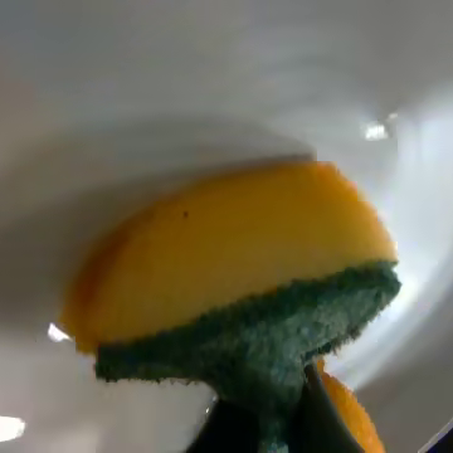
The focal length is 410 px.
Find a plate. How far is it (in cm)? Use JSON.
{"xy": [126, 102], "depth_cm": 7.0}
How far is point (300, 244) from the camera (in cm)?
8.0
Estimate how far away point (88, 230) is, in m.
0.080
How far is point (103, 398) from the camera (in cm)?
10.0
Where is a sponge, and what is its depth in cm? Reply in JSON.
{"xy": [239, 277], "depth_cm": 7.6}
